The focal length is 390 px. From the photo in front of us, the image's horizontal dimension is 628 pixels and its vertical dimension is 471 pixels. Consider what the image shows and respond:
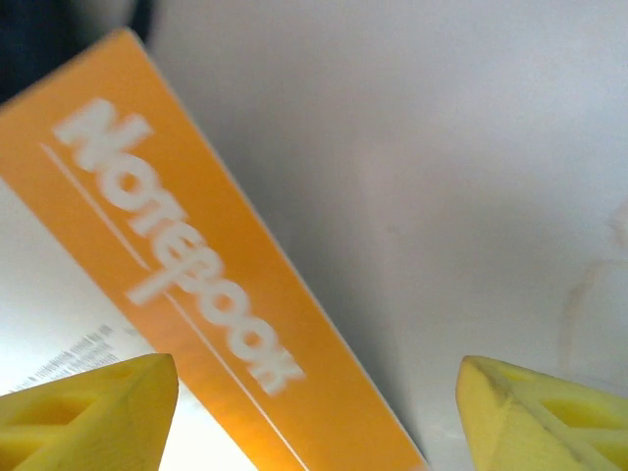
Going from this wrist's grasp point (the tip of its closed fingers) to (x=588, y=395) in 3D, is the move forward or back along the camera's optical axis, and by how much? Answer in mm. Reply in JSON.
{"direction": "back", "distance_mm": 24}

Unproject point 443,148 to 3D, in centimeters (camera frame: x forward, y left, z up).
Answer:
(13.6, -4.6, 3.1)

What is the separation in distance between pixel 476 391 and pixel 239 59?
168mm

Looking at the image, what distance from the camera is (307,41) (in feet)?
0.52

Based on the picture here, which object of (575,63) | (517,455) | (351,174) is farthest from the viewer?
(351,174)

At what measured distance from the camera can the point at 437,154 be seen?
137 mm

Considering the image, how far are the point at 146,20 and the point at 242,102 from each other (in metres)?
0.09

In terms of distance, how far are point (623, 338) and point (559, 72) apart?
82 mm

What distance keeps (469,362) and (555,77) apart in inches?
3.48

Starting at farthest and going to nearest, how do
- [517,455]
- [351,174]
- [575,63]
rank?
[351,174] > [575,63] > [517,455]

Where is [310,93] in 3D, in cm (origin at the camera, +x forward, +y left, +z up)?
(16.3, 0.1, 6.0)

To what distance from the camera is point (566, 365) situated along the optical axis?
0.411ft

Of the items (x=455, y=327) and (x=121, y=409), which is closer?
(x=121, y=409)

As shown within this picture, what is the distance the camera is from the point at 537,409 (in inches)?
2.57

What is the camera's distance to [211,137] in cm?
20.3

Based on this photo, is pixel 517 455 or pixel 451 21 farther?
pixel 451 21

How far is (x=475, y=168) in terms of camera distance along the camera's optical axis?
131 mm

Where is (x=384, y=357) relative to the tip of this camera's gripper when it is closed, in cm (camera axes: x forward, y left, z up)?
(7.1, -3.0, -1.9)

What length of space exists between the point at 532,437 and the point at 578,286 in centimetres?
7.5

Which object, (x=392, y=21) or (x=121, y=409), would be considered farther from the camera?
(x=392, y=21)

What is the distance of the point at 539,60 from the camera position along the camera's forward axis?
115 millimetres

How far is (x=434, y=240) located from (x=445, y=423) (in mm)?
75

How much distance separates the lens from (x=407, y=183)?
5.73 inches

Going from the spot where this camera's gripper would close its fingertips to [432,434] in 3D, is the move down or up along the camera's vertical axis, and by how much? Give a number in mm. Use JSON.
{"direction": "down", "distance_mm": 48}

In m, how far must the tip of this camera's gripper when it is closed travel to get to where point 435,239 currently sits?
0.07

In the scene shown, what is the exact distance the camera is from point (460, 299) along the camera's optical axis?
0.14 metres

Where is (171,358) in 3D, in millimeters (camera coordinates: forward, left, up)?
(92, 34, -30)
